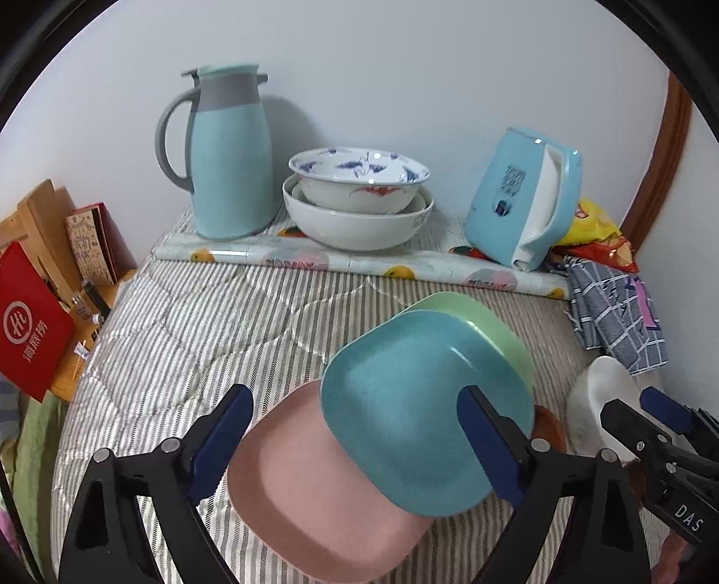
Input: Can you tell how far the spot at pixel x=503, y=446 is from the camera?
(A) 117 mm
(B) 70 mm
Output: (B) 70 mm
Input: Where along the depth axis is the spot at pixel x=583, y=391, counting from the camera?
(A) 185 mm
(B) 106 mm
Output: (A) 185 mm
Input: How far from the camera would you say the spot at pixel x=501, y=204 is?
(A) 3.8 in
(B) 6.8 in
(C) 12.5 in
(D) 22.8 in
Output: (C) 12.5 in
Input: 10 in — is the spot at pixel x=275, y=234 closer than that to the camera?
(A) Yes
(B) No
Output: (B) No
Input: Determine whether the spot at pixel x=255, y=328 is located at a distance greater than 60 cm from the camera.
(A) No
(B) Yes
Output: (A) No
